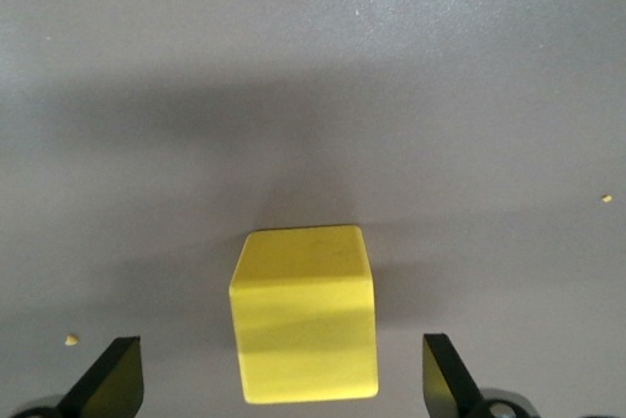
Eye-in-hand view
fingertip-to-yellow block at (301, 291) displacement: Right 7 mm, then up 17 mm, then forward 5 mm.
